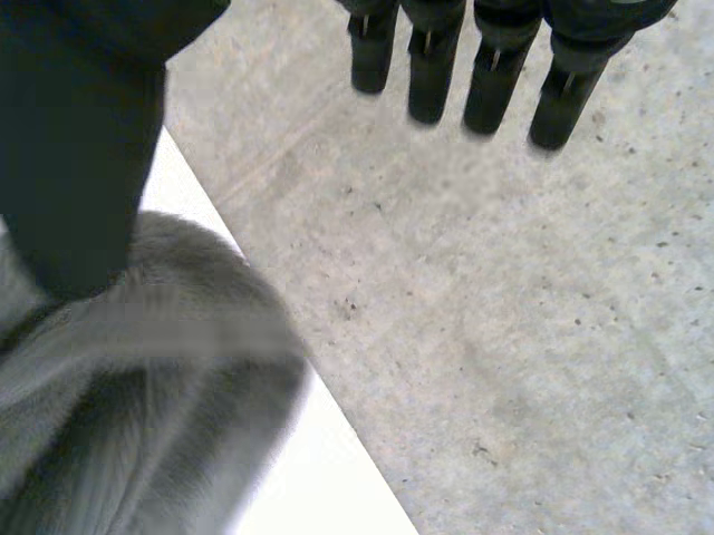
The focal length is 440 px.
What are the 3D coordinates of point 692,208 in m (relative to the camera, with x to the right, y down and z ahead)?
(0.326, -0.053, 0.418)

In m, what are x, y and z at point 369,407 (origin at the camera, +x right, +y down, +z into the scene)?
(0.019, 0.161, 0.492)

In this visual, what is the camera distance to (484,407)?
45.9 cm

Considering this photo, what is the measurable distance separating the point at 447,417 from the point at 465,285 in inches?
5.59

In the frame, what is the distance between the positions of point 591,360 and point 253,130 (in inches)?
18.29

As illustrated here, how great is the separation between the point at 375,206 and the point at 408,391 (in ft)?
0.688

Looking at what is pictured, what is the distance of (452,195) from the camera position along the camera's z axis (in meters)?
0.481

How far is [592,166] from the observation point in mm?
444

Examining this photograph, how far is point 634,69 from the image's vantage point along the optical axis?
0.438 meters

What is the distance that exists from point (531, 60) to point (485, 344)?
0.307 meters

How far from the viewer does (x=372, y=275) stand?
500 millimetres

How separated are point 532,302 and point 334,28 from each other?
1.299 ft

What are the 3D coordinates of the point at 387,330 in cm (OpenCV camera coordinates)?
(3.9, 7.4, 49.2)

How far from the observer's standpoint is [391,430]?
1.586 ft

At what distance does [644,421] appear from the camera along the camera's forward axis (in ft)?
1.373

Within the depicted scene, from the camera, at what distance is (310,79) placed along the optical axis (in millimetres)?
537

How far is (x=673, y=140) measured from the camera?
425 millimetres

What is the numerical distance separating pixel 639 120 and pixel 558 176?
0.303 ft
